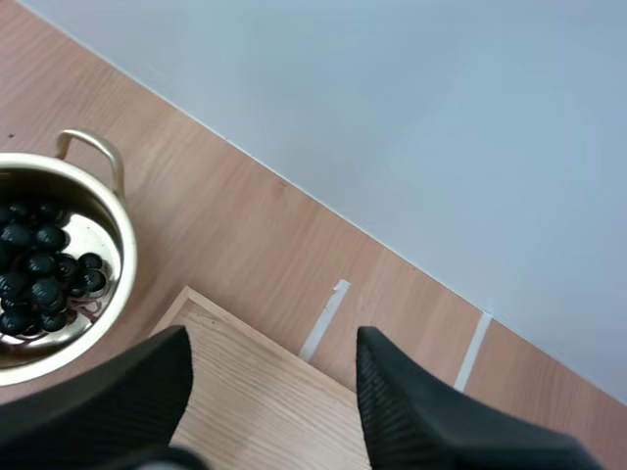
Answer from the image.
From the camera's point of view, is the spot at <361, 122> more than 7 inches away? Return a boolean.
True
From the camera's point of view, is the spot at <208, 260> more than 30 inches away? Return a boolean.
False
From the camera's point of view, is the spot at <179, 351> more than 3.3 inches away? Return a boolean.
True
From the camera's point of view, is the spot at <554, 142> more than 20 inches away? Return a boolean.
False
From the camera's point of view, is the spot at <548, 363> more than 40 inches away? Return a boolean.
False
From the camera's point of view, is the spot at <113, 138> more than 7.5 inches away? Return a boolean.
True
